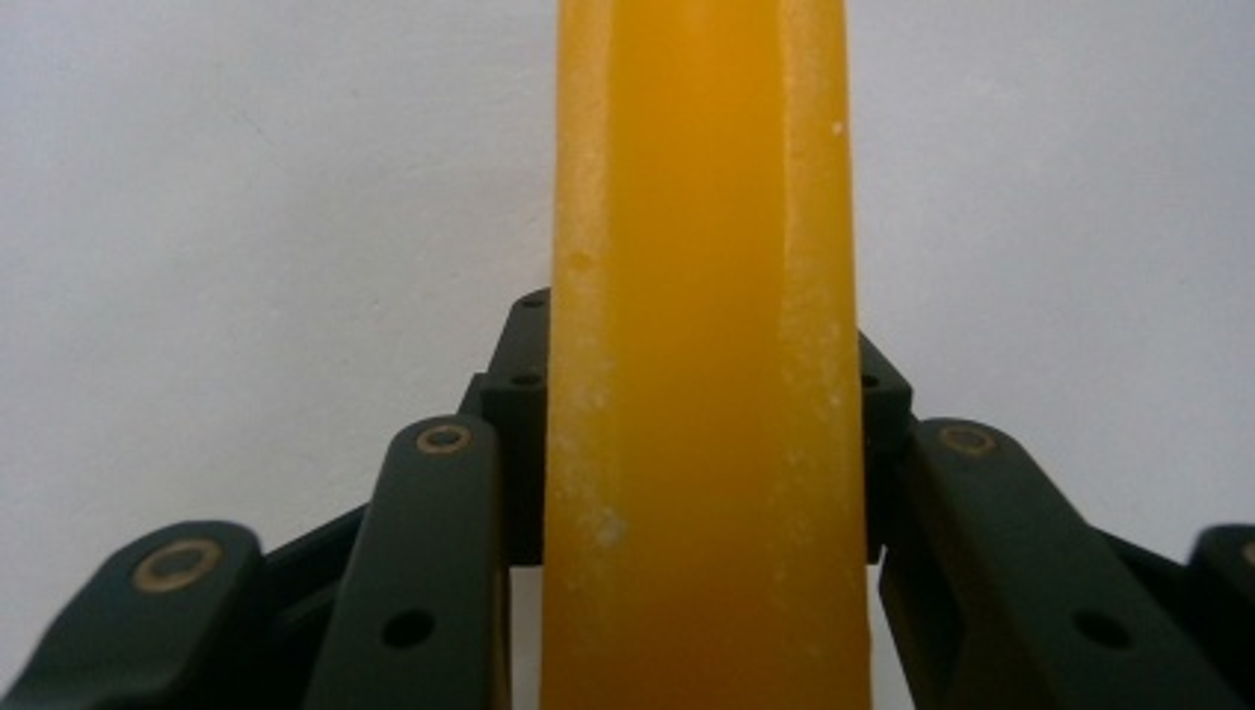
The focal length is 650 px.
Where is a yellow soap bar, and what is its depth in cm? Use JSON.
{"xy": [708, 604], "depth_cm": 6.7}
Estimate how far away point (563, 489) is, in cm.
7.1
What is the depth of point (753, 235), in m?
0.07
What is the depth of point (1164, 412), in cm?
13.6
